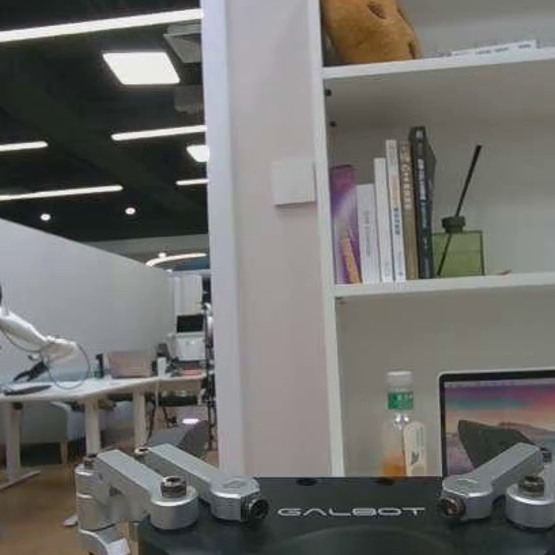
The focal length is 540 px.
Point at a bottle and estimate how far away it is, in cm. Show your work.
Position in the image: (403, 435)
Edges: (384, 424), (421, 424)
Apparent size = 421 − 384 = 37 px
True size ≈ 5.7 cm
Distance = focal length × true size ÷ apparent size = 540 × 5.7 ÷ 37 = 83.2 cm
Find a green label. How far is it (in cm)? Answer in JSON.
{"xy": [400, 401], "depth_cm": 82.9}
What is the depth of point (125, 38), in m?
5.112
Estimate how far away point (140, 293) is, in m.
6.997
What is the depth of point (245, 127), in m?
1.115
